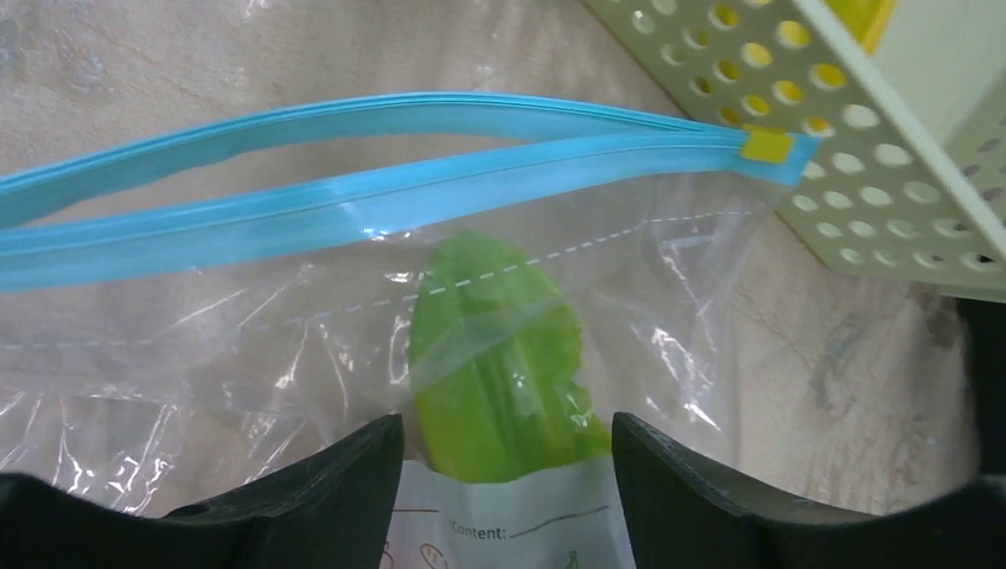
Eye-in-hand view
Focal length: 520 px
[request] In the real world, how wide is the green ridged plastic starfruit, in cm?
[reply] 5.2 centimetres
